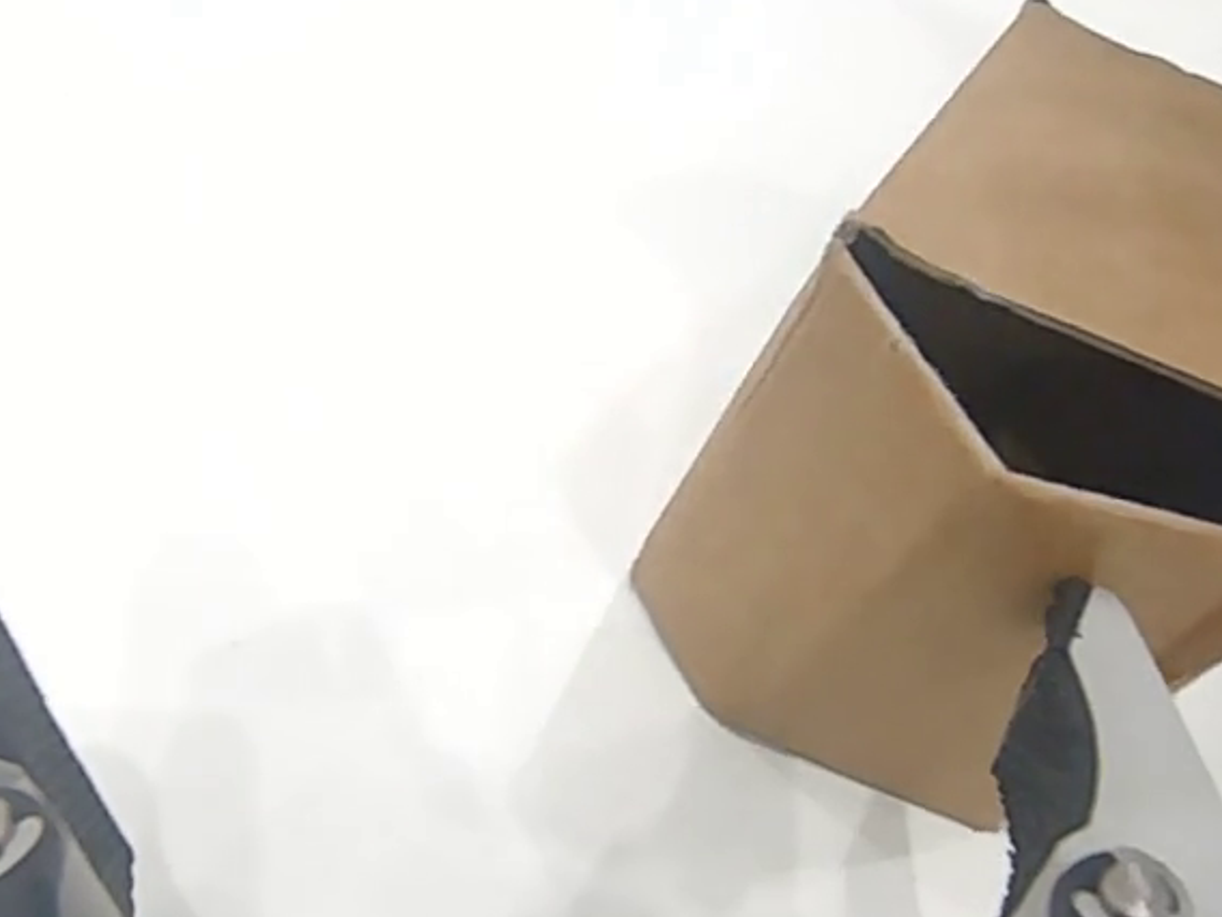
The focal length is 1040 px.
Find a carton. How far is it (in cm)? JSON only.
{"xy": [1106, 332], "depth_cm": 11.1}
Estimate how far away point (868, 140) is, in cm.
27.1
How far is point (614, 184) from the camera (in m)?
0.241
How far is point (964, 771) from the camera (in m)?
0.155
